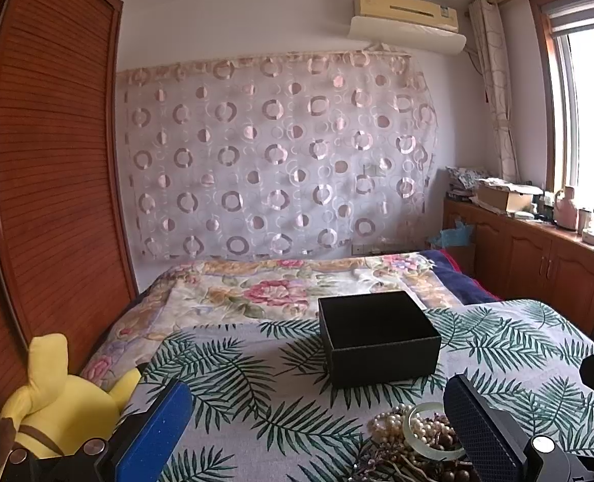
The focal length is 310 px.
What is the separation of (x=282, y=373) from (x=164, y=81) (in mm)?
2247

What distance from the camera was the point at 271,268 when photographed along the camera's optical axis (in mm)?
1516

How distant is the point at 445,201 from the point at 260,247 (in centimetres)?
144.2

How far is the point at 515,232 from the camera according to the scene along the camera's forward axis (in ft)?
4.749

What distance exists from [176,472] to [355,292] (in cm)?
107.4

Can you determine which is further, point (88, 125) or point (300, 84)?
point (300, 84)

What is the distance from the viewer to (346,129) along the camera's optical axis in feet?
6.816

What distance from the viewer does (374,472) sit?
206 millimetres

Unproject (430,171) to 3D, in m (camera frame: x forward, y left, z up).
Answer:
(2.169, -0.986, 0.551)

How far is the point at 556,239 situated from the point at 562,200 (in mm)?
318

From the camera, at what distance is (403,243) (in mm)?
2279

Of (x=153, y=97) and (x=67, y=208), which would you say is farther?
(x=153, y=97)

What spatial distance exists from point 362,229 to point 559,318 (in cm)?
187.8

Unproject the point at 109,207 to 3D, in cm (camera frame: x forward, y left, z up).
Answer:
(114.1, 78.3, 16.8)

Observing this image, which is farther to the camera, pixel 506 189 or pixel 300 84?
pixel 300 84

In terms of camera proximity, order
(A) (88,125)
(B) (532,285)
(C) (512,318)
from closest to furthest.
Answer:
(C) (512,318)
(A) (88,125)
(B) (532,285)

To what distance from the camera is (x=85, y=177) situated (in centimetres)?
95.6

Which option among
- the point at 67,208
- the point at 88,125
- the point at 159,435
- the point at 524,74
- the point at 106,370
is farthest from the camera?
the point at 524,74

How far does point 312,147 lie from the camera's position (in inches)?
82.74

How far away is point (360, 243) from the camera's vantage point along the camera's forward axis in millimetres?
2285

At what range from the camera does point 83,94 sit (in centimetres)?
87.5

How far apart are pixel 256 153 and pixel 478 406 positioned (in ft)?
7.023

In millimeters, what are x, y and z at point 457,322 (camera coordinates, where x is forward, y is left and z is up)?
(428, -250, -120)
